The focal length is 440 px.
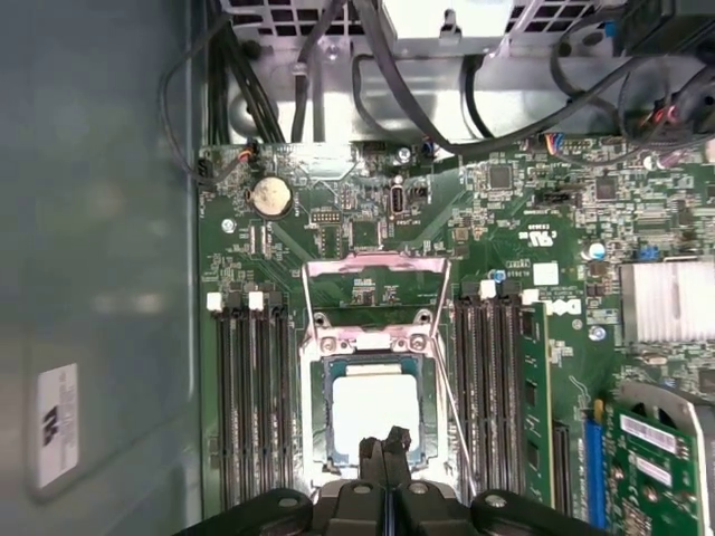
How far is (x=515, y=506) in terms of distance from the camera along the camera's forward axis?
104mm

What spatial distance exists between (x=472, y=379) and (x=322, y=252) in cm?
10.4

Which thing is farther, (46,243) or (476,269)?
(476,269)

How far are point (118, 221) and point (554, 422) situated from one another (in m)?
0.229

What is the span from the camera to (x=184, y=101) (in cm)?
22.8

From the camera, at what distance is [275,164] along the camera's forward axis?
9.47 inches

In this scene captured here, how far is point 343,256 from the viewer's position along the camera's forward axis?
239mm

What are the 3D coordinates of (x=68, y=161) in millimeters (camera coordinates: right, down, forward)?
(-87, -34, 132)

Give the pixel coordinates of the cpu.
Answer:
(372, 403)

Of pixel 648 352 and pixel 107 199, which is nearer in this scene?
pixel 107 199

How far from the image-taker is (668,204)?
243mm

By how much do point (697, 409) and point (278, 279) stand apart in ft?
0.636

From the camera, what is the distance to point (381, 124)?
10.10 inches

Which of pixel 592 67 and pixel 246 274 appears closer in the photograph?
pixel 246 274

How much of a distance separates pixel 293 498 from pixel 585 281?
20.1 cm

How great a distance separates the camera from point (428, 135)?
0.212m

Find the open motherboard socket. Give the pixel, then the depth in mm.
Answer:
[315, 408], 233 mm

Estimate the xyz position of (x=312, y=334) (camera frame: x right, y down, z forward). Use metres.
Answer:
(-0.023, 0.032, 0.235)

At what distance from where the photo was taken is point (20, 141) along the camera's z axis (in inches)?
4.45
